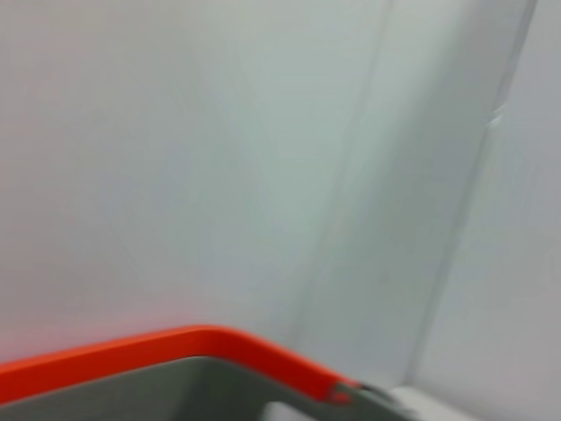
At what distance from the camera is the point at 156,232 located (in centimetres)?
40.0

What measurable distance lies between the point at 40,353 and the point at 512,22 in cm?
77.5

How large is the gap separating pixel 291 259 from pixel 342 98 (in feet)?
0.549

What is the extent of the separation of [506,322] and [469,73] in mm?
387

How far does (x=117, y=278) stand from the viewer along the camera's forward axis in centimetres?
38.3

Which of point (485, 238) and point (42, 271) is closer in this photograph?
point (42, 271)

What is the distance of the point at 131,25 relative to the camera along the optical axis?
334 mm

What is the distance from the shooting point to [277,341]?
580mm

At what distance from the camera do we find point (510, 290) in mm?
856

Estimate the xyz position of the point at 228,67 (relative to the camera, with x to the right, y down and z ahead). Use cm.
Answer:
(-3.8, -10.6, 40.6)

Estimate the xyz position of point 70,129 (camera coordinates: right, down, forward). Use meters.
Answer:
(-0.124, -0.048, 0.324)

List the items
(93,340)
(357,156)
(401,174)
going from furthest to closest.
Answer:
(401,174) > (357,156) > (93,340)

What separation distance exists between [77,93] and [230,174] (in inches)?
5.93

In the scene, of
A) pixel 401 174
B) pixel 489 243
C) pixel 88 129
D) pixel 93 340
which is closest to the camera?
pixel 88 129

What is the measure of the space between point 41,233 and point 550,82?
75.5 centimetres

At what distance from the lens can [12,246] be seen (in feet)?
1.036

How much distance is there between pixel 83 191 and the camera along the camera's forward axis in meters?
0.341

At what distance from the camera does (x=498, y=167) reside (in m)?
0.857

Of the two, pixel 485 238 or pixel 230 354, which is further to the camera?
pixel 485 238

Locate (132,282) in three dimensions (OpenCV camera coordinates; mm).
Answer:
(-107, 52, 395)

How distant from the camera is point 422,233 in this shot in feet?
2.619

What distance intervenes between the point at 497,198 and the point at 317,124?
46.0cm

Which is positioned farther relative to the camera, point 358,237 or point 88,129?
point 358,237
